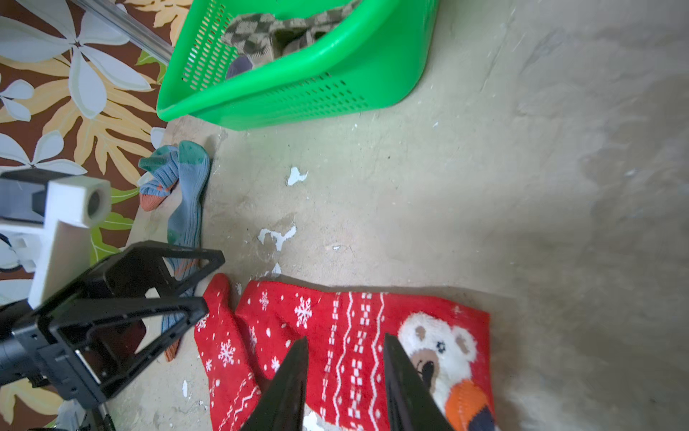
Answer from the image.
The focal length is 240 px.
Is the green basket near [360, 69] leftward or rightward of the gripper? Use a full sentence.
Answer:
The green basket near [360, 69] lies to the gripper's right.
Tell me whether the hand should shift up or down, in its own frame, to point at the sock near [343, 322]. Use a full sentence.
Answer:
In the gripper's own frame, pointing straight at the sock near [343, 322] requires the gripper to move down.
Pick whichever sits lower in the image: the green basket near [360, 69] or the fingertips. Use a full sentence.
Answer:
In the image, the fingertips appear lower than the green basket near [360, 69].
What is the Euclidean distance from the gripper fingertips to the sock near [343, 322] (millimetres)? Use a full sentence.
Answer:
The gap from the gripper tips to the sock near [343, 322] is around 86 mm.
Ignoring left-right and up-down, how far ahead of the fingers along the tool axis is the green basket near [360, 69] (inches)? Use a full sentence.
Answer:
The along-axis distance from the fingertips to the green basket near [360, 69] works out to 4.9 in.
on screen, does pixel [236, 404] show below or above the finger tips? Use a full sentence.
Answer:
In the picture, pixel [236, 404] is below the finger tips.
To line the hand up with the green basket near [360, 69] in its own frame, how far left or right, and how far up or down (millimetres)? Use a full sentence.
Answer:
Aligning the claw with the green basket near [360, 69] in the gripper's frame takes 10 mm right and 97 mm up.
